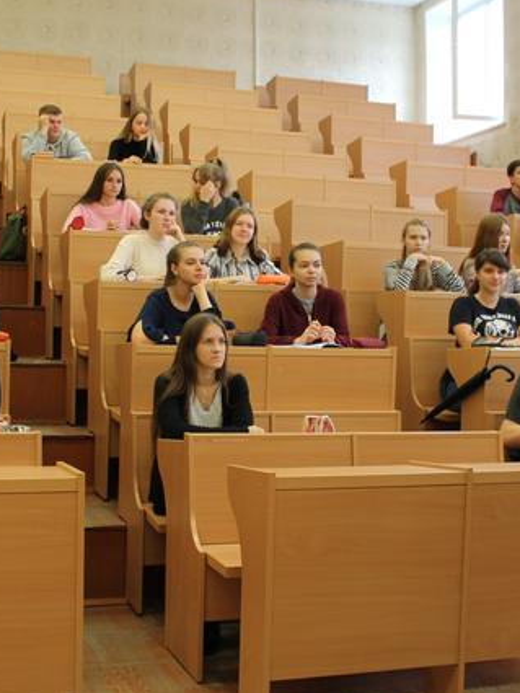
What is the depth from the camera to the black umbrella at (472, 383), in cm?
375.6
